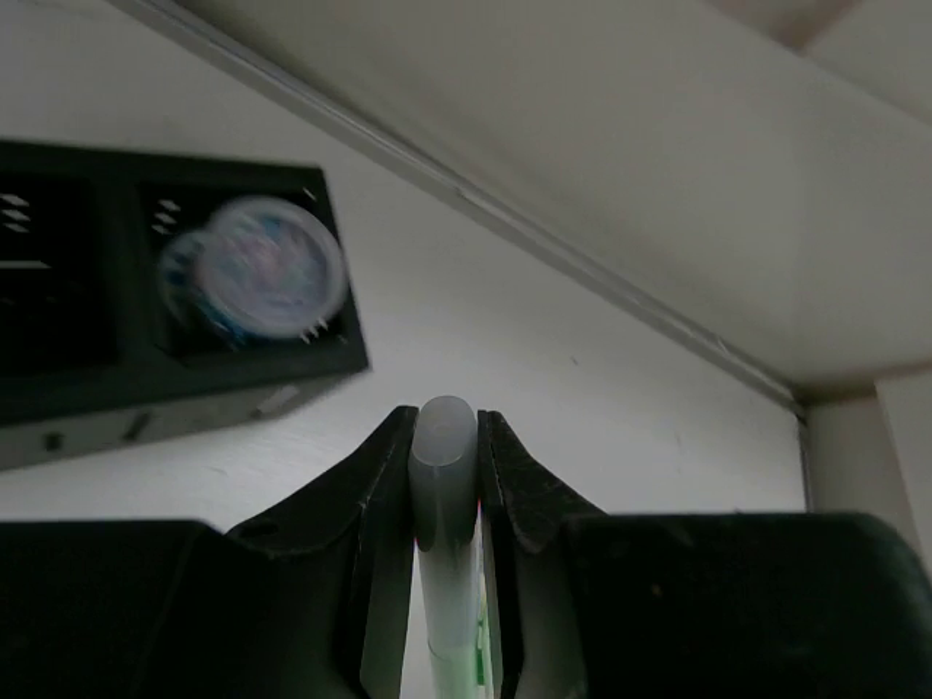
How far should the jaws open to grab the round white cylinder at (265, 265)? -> Roughly 7.6 centimeters
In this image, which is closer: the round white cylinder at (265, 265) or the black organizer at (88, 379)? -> The black organizer
